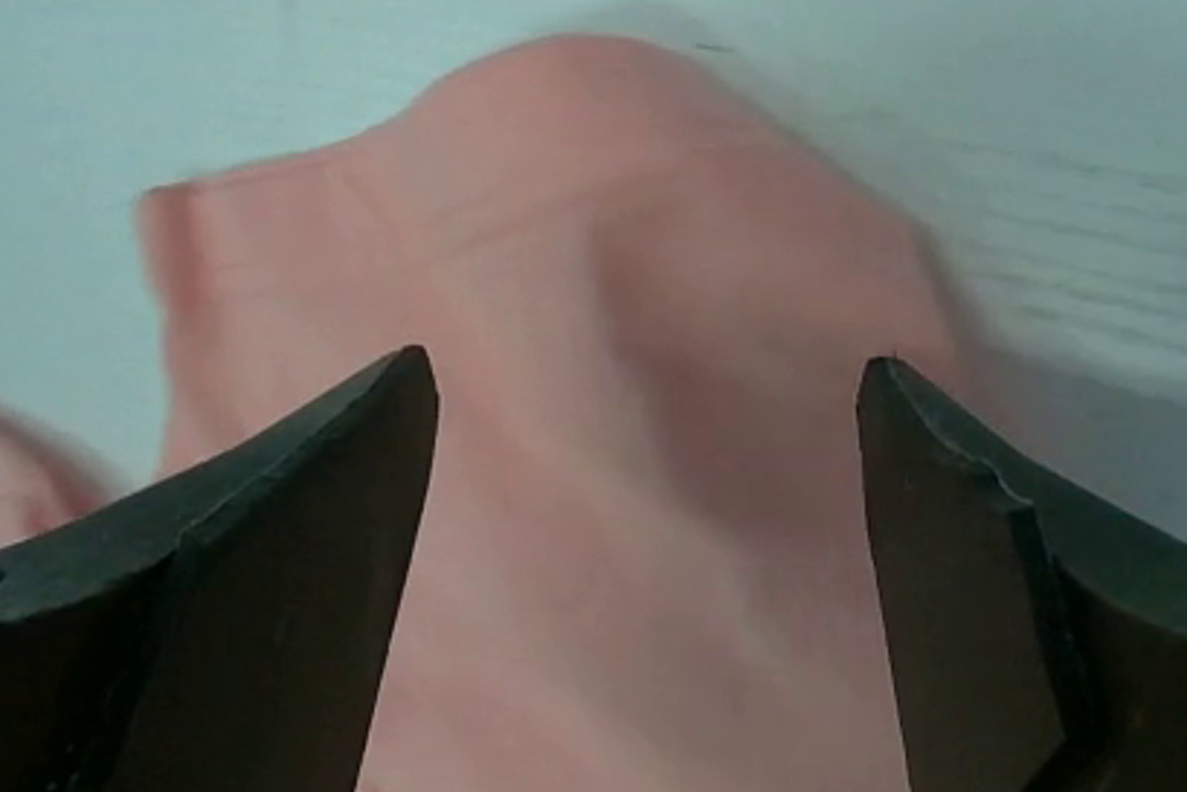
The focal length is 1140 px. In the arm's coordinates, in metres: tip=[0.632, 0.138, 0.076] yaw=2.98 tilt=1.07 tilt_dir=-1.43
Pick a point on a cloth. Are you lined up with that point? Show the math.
Cloth: at (637, 741)
Spot straight below the gripper: (775, 385)
Error right in the image ≈ -0.028 m
Error up in the image ≈ -0.061 m
Image right, in the arm's axes = (cos(yaw), sin(yaw)) = (cos(2.98), sin(2.98)) = (-0.987, 0.161)
Image up, in the arm's axes = (-sin(yaw), cos(yaw)) = (-0.161, -0.987)
Move = error right × image right + error up × image up = -0.028 × (-0.987, 0.161) + (-0.061) × (-0.161, -0.987) = (0.037, 0.056) m
Target = tip + move = (0.632, 0.138) + (0.037, 0.056) = (0.669, 0.194) m
Length of the move = √(0.037² + 0.056²) = 0.067 m
Lined up (within 0.02 m)? 0.067 ≥ 0.02, so no
